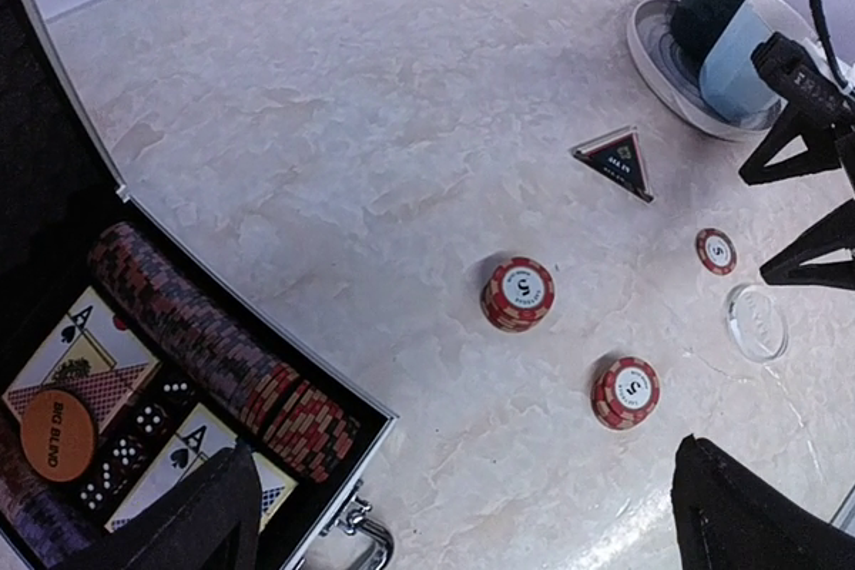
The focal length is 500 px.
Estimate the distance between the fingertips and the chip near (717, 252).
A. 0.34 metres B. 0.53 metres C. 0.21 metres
A
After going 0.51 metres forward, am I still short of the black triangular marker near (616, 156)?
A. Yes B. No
B
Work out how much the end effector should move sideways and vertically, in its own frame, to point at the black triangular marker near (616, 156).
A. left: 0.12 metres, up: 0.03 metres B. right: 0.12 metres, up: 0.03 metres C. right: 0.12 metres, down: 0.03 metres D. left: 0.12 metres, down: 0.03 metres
C
